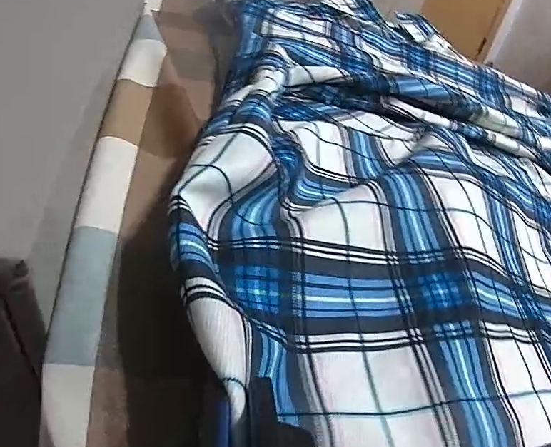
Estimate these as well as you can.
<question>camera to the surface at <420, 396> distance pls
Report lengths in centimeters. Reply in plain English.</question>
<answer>The camera sees the surface at <420, 396> at a depth of 14.2 cm.</answer>
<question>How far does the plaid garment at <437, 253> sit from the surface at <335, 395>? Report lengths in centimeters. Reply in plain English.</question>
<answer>Going straight from the surface at <335, 395> to the plaid garment at <437, 253> covers 8.9 cm.</answer>
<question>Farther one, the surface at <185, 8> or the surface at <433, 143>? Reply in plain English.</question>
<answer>Comparing the surface at <185, 8> with the surface at <433, 143>, the object at greater depth is the surface at <185, 8>.</answer>
